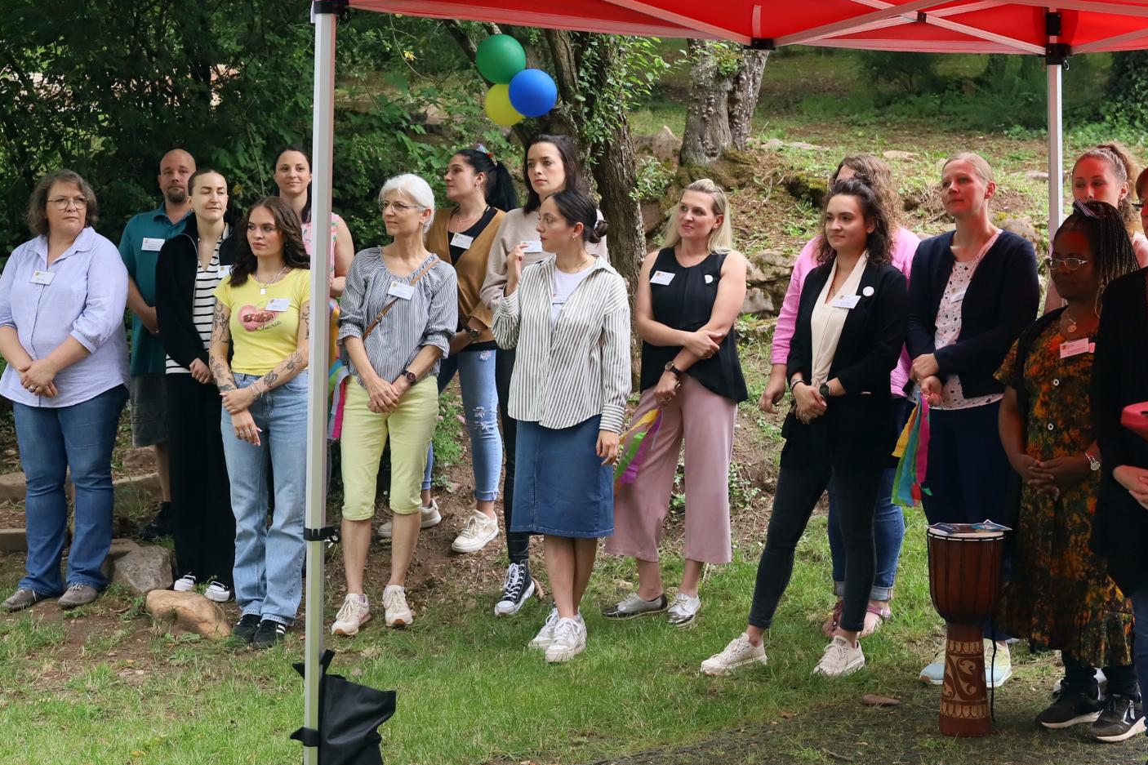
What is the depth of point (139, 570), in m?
6.891
